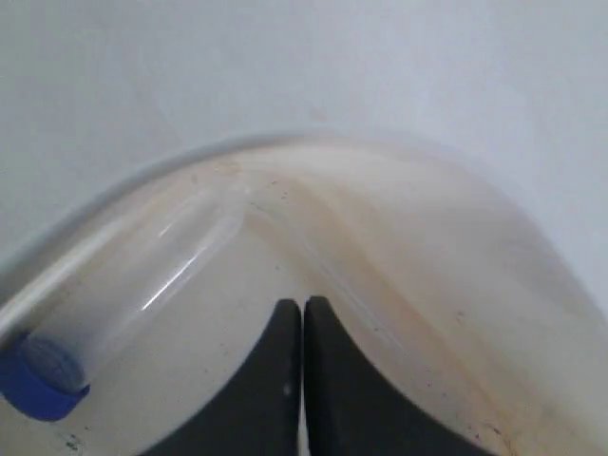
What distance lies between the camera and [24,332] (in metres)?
0.18

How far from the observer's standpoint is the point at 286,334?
9.6cm

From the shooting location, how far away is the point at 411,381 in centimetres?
22.8

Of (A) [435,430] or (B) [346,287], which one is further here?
(B) [346,287]

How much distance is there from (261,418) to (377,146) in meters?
0.16

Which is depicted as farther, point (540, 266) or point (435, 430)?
point (540, 266)

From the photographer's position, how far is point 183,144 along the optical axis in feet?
0.63

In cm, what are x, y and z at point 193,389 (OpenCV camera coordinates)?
(-4.8, 7.9, 20.6)

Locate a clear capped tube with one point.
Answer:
(153, 275)

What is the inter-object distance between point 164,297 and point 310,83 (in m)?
0.11

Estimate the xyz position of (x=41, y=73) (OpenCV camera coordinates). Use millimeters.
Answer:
(-98, -51, 178)

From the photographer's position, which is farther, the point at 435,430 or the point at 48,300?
the point at 48,300

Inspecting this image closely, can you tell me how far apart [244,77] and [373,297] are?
115 mm

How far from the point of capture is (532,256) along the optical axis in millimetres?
240

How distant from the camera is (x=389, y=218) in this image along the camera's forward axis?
0.713 ft

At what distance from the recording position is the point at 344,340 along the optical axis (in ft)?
0.31

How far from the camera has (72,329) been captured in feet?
0.62

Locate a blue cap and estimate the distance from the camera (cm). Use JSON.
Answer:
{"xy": [38, 382], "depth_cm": 17.7}

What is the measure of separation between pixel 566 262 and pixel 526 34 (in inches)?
4.62
